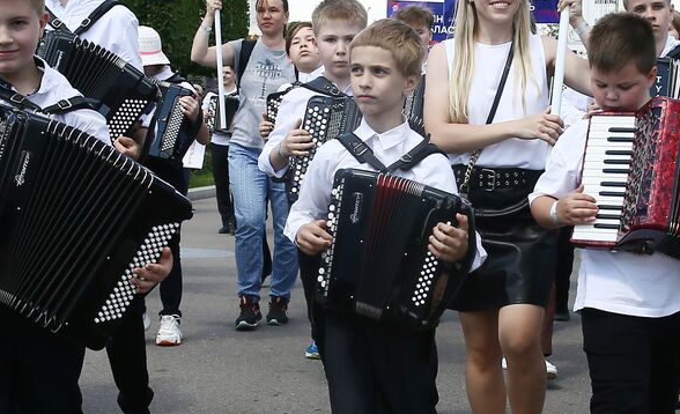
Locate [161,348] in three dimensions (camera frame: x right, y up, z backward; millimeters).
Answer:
(-1059, -841, -8883)

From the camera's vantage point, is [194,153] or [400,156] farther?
[194,153]

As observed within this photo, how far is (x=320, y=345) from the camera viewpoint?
15.9ft

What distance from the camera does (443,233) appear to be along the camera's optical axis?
14.2 ft

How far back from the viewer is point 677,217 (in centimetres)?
446

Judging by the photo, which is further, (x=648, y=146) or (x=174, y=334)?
(x=174, y=334)

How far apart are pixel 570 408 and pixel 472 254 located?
2974 millimetres

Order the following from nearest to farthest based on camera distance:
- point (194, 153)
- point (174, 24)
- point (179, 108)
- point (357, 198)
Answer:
point (357, 198) → point (179, 108) → point (194, 153) → point (174, 24)

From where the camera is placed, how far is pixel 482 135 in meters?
5.36

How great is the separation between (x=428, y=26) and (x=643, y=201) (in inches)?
170

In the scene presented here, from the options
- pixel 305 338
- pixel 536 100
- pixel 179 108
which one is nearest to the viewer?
pixel 536 100

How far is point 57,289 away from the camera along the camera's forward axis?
12.9 ft

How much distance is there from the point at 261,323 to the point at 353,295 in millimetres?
5499

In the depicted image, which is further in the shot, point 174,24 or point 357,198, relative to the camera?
point 174,24

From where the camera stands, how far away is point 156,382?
25.7 feet

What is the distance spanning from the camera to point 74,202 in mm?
3912

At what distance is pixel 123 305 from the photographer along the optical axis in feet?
13.2

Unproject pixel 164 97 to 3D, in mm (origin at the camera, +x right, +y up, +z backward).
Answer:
(-718, 447, -6175)

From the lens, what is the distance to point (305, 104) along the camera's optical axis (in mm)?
7005

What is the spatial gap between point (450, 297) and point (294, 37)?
5190 mm

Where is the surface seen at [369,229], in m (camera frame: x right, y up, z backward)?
(0.09, -0.07, -4.43)

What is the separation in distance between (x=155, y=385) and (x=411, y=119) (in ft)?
8.51

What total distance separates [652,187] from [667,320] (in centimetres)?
47
